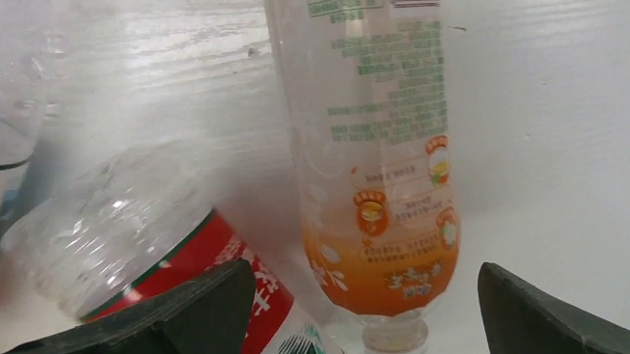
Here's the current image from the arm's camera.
### How far the fingers are from the smooth red label seen at (213, 245)? Reply in plain English.
My estimate: 5.6 centimeters.

